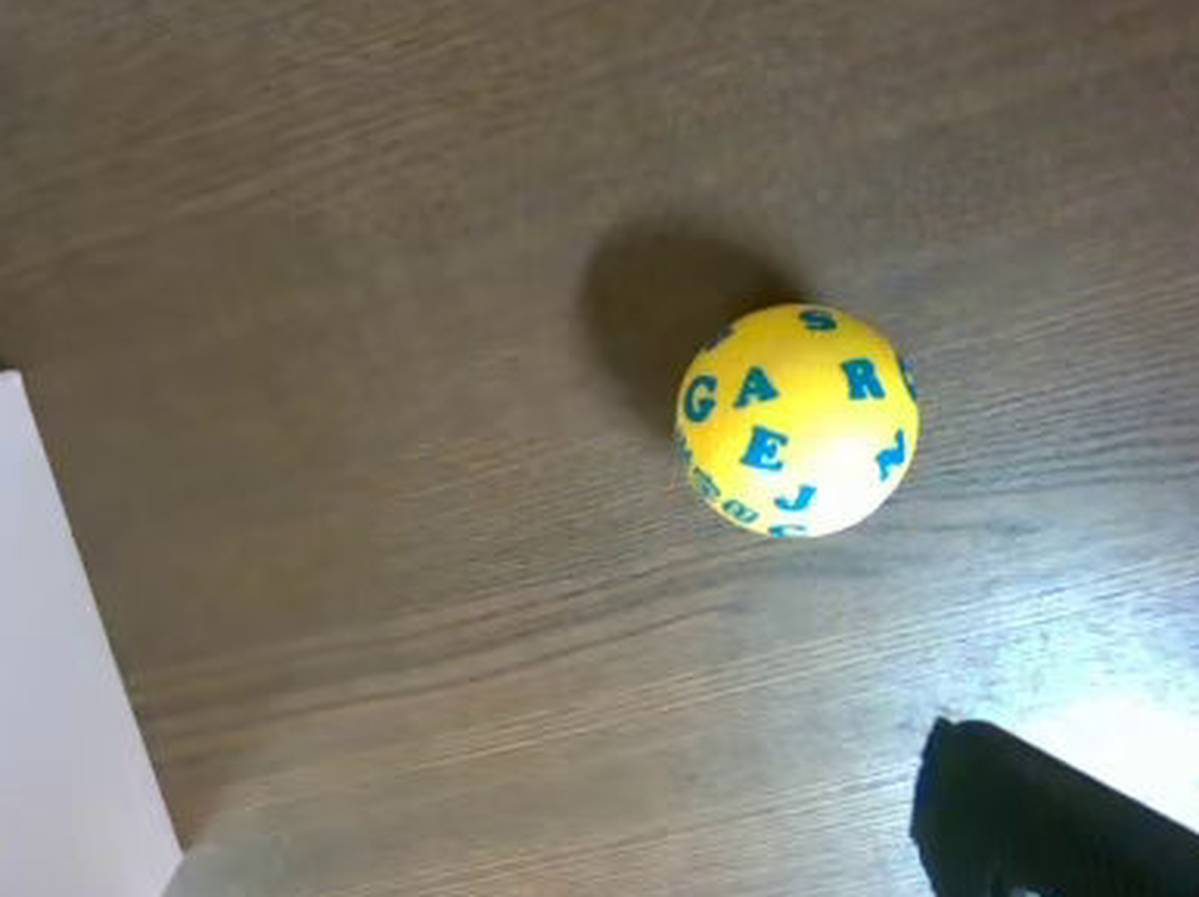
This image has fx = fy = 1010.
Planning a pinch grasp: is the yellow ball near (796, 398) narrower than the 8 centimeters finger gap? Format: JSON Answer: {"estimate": true}
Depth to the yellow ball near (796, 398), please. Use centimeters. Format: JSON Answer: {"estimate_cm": 26.1}
